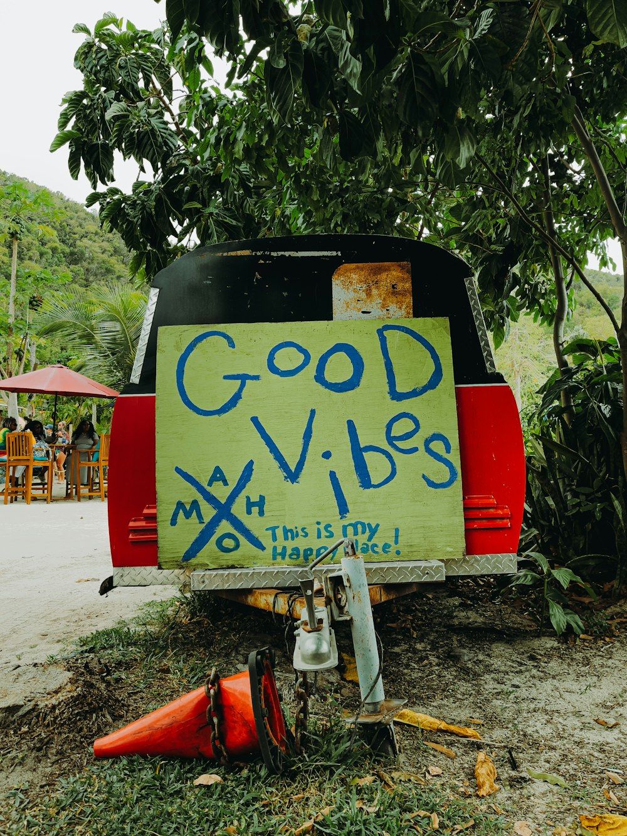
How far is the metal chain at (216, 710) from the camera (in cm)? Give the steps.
Edge pixels: (211, 670), (222, 765)
Physical size ~ 37.0 cm
Apparent size = sqrt((222 - 211)**2 + (765 - 670)**2) = 96 px
Focal length ~ 590 px
Depth = focal length * physical size / apparent size = 590 * 37.0 / 96 = 227.4 cm
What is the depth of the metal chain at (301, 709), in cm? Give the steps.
Edge pixels: (302, 671), (301, 754)
Physical size ~ 32.5 cm
Apparent size = sqrt((302 - 301)**2 + (754 - 671)**2) = 83 px
Depth = focal length * physical size / apparent size = 590 * 32.5 / 83 = 231.0 cm
